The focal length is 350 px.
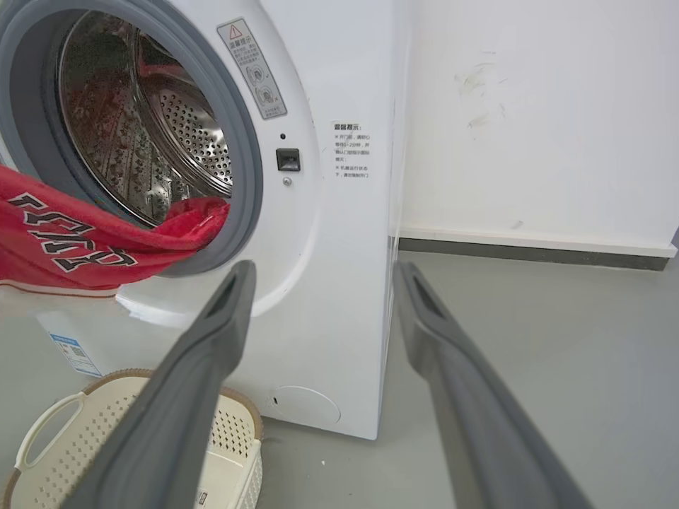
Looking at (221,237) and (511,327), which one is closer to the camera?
(221,237)

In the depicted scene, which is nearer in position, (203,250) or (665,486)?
(203,250)

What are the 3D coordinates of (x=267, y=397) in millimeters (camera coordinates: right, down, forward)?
(-118, 231, 553)

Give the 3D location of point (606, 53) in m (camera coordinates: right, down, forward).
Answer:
(0.532, -0.401, 0.686)

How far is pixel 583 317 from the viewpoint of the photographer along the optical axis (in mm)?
796

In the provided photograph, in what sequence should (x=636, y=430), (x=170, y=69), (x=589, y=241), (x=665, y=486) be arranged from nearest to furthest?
(x=665, y=486), (x=636, y=430), (x=170, y=69), (x=589, y=241)

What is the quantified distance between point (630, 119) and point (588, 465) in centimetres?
68.7

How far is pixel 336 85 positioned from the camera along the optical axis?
0.878 ft

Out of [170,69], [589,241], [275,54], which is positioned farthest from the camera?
[589,241]

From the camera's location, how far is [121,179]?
0.58 m

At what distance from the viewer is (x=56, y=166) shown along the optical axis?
44.1 centimetres

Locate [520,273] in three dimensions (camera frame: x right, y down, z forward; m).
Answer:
(0.479, 0.050, 0.936)

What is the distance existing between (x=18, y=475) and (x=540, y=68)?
1.11 m

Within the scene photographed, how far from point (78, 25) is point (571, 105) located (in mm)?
896

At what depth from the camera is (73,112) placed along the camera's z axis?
475mm

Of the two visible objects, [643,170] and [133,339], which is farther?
[643,170]

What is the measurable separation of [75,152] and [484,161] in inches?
33.09

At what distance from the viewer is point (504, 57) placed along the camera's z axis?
2.404ft

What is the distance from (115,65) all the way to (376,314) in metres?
0.68

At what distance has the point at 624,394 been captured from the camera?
63.7 cm

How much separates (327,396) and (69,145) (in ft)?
1.74

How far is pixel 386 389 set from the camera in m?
0.67

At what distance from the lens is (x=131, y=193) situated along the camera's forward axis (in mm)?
594
